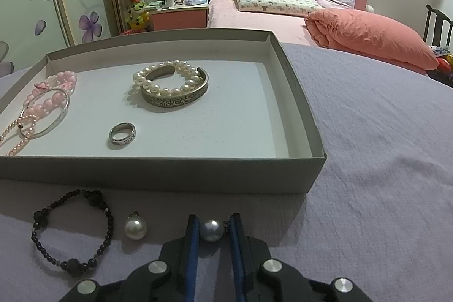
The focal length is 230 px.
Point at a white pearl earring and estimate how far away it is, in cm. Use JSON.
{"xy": [135, 227], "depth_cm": 12.0}
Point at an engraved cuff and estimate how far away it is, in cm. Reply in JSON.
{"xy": [173, 101], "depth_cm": 19.5}
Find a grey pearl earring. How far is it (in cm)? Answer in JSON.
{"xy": [212, 231], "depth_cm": 12.0}
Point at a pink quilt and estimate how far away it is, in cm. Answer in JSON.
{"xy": [367, 33], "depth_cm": 78.2}
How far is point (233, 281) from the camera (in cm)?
11.0
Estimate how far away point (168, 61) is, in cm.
23.8
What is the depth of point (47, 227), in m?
0.126
